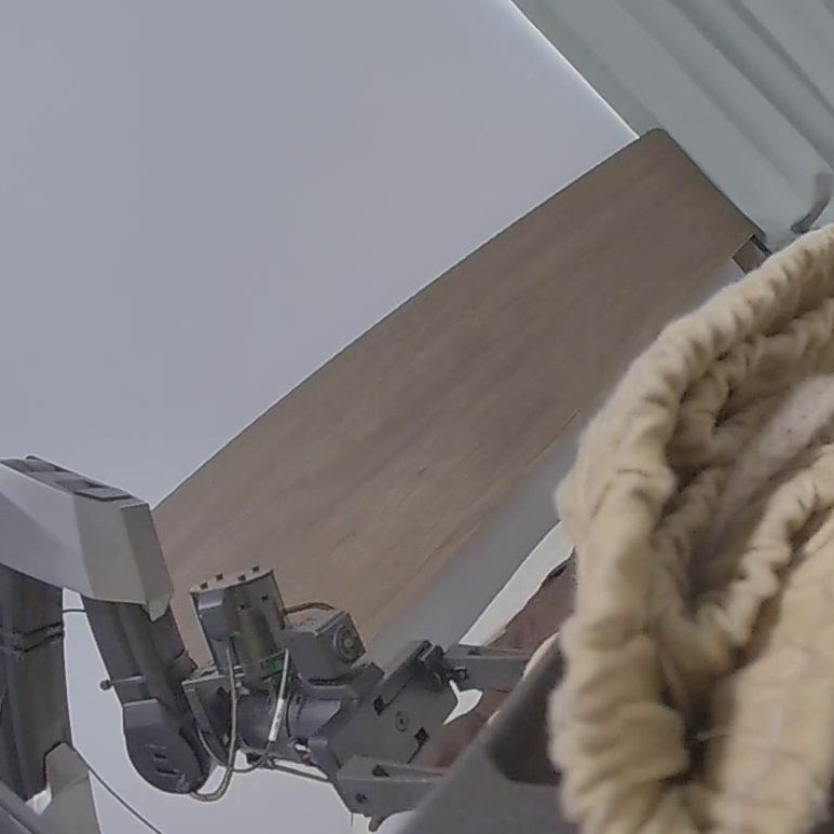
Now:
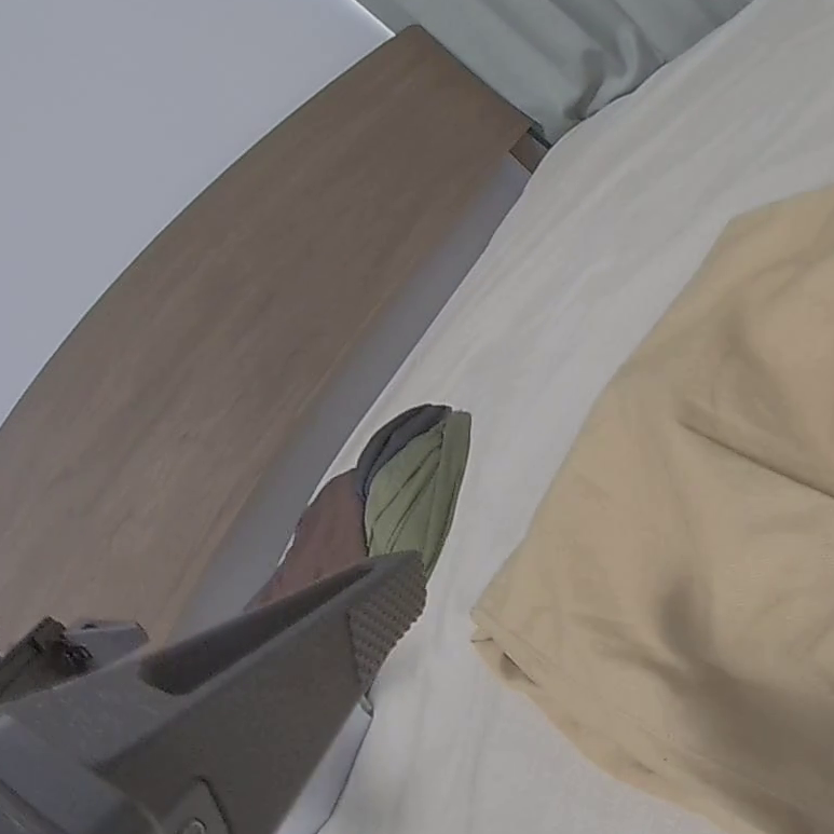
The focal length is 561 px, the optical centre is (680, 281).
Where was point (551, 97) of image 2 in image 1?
[780, 210]
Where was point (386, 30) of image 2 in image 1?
[632, 132]
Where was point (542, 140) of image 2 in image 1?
[763, 247]
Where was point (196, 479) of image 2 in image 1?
[426, 512]
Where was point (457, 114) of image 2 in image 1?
[691, 216]
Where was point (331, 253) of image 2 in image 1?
[574, 329]
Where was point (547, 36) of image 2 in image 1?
[783, 154]
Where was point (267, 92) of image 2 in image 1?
[524, 175]
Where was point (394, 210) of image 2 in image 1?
[631, 298]
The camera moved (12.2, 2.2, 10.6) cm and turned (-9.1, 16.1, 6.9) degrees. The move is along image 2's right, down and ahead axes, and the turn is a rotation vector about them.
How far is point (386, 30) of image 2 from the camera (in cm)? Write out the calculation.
Match in image 1: (632, 132)
Lens distortion: too large to triangulate
Estimated depth ≈ 120.5 cm
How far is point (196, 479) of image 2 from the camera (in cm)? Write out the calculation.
Match in image 1: (426, 512)
Lens distortion: too large to triangulate
Estimated depth ≈ 66.8 cm
